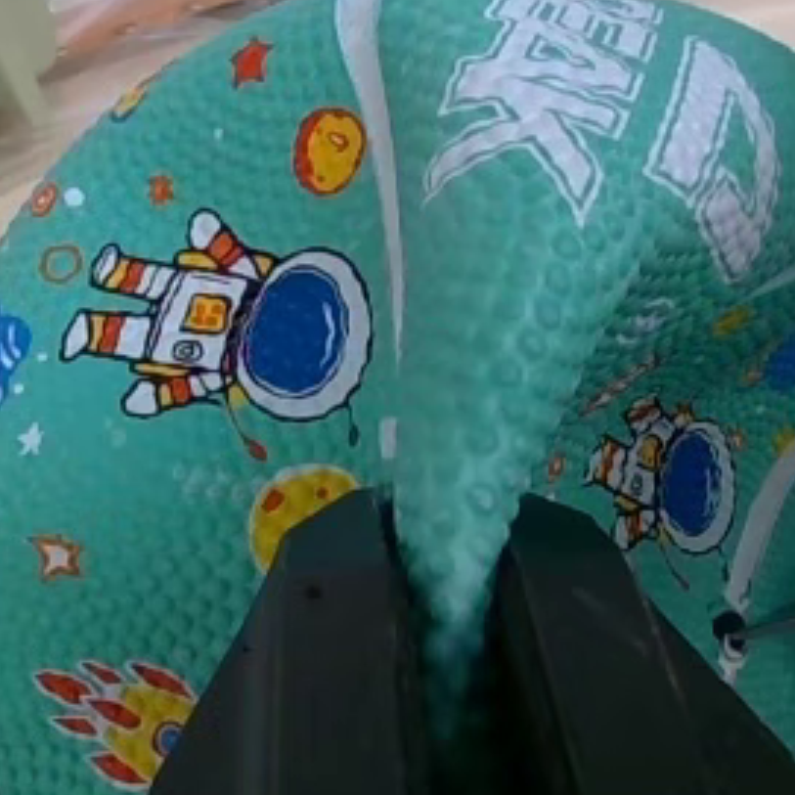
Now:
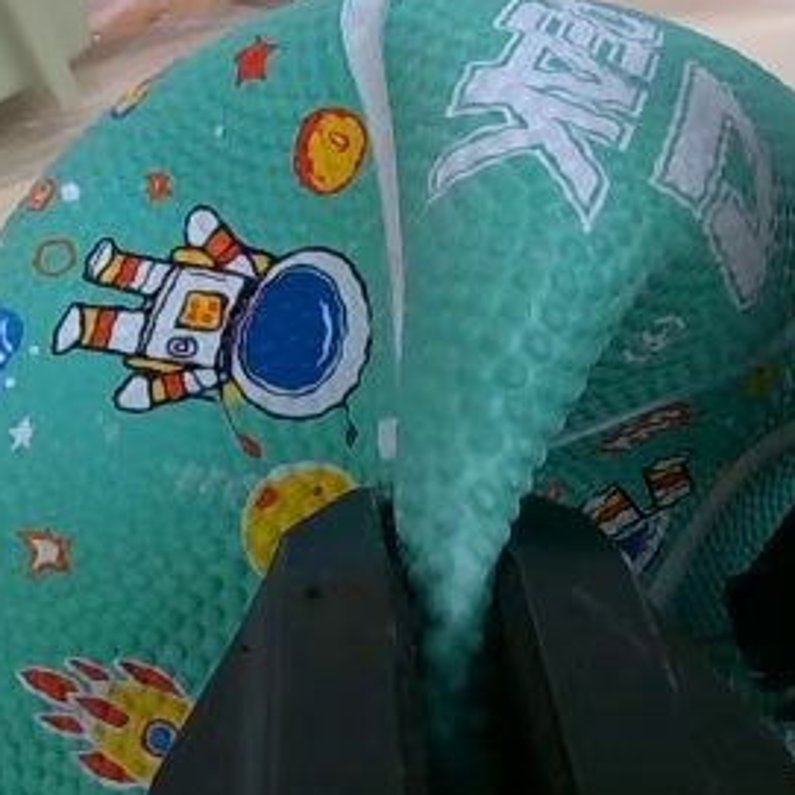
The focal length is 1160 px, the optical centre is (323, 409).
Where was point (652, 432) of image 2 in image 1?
moved
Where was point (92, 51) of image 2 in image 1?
[60, 66]
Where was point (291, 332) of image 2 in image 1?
moved
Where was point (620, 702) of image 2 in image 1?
on the gripper
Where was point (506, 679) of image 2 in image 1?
on the gripper
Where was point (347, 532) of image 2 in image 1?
on the gripper
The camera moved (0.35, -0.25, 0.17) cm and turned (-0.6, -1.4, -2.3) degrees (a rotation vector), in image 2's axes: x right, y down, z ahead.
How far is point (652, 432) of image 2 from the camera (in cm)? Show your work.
In image 1: it moved, so can't triangulate
Depth ~ 12.5 cm
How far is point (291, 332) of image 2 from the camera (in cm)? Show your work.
In image 1: it moved, so can't triangulate
Depth ~ 11.7 cm
